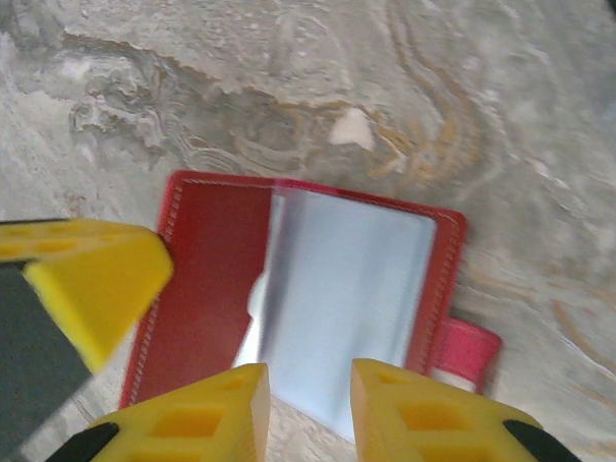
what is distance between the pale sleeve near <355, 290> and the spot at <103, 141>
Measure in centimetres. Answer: Estimated: 20.5 cm.
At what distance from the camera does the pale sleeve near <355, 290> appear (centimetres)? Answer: 17.3 cm, roughly.
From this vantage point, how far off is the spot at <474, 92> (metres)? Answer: Roughly 0.154 m.
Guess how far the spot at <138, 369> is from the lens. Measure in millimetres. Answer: 136 mm from the camera.
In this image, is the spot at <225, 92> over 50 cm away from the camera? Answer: no
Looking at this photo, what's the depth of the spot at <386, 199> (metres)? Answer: That's 0.170 m.
